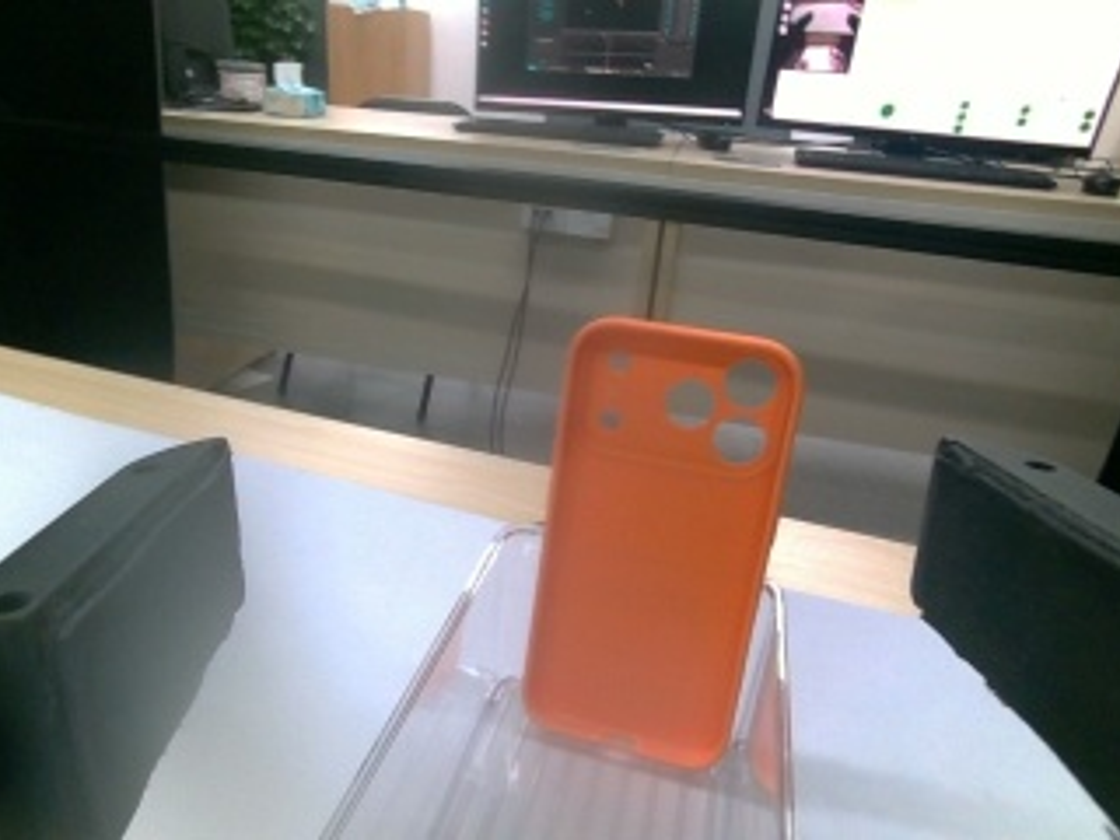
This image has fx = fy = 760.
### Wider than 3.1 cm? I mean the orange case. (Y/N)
Y.

